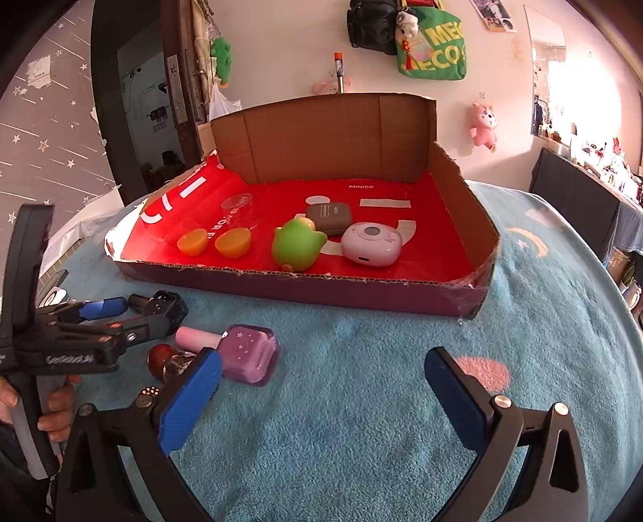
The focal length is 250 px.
range to the point at (435, 83):
796 mm.
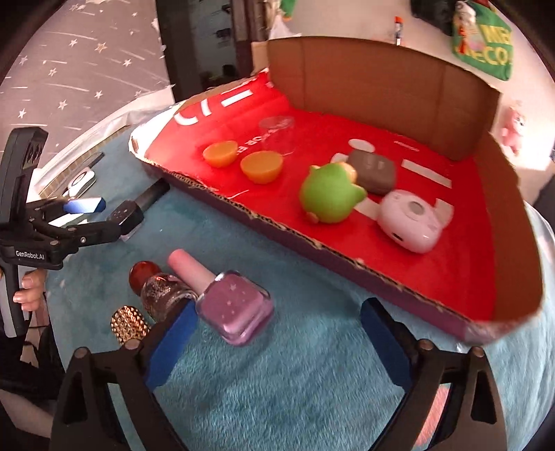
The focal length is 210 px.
range to the point at (260, 115):
276 mm.
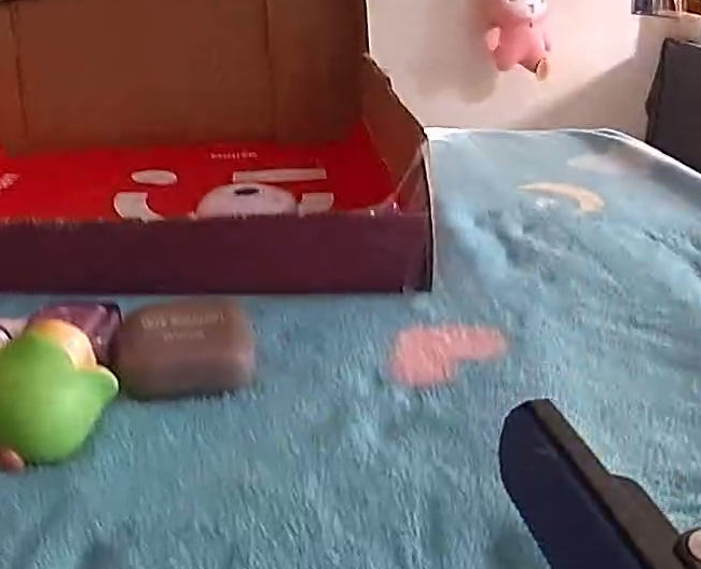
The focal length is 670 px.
range to the point at (668, 250):
339 mm.
